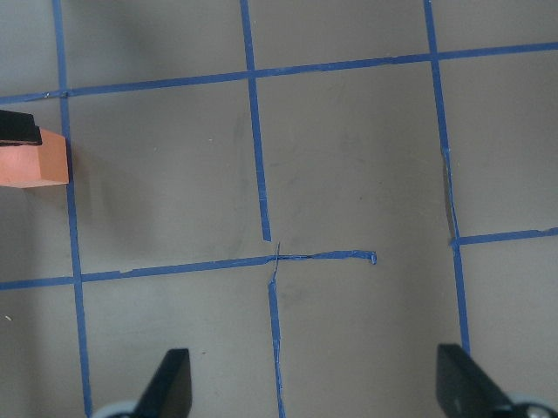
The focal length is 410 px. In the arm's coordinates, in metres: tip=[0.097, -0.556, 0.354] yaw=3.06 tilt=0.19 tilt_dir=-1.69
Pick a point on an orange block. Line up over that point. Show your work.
Orange block: pixel (28, 165)
Spot straight below the gripper: (291, 280)
Gap right in the image ≈ -0.294 m
Gap up in the image ≈ 0.139 m
Image right, in the arm's axes = (cos(yaw), sin(yaw)) = (cos(3.06), sin(3.06)) = (-0.997, 0.082)
Image up, in the arm's axes = (-sin(yaw), cos(yaw)) = (-0.082, -0.997)
Move = gap right * image right + gap up * image up = -0.294 * (-0.997, 0.082) + 0.139 * (-0.082, -0.997) = (0.282, -0.163) m
Target = tip + move = (0.097, -0.556) + (0.282, -0.163) = (0.379, -0.719) m
Distance to move = sqrt(0.282^2 + (-0.163)^2) = 0.326 m
Lined up before the move (within 0.02 m)? 0.326 >= 0.02, so no
